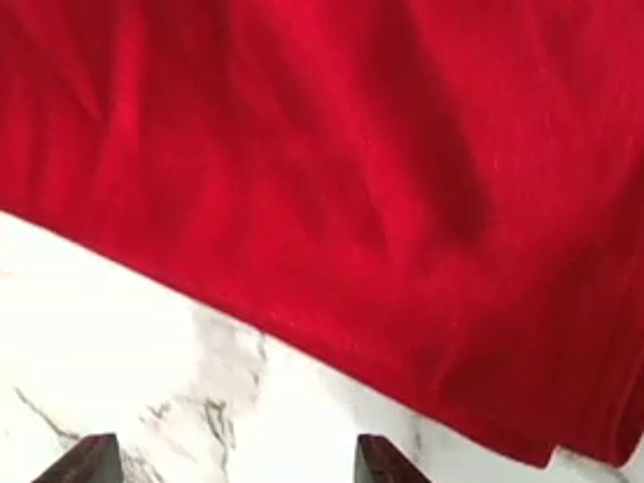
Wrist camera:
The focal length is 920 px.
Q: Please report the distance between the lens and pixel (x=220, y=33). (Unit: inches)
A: It's roughly 6.8 in from the lens.
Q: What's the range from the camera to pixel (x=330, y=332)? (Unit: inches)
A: Close to 7.4 in.
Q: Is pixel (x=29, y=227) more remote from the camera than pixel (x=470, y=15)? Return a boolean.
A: True
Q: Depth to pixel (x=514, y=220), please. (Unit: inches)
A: Its depth is about 6.1 in.
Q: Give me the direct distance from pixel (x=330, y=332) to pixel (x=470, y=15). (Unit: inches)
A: About 2.8 in, straight-line.
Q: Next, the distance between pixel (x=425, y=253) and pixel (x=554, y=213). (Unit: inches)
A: It comes to 1.0 in.
